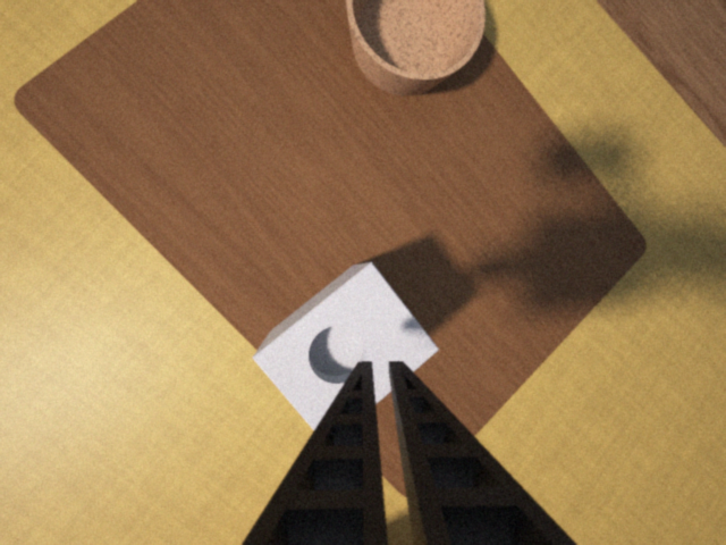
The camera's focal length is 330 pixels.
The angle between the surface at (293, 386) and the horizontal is 0°.
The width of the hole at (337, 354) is 0.024 meters.
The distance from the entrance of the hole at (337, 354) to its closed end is 0.010 meters.
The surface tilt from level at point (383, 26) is 0°.
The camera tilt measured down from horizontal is 81°.
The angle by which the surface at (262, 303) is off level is 0°.
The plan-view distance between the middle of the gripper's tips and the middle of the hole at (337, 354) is 0.012 meters.
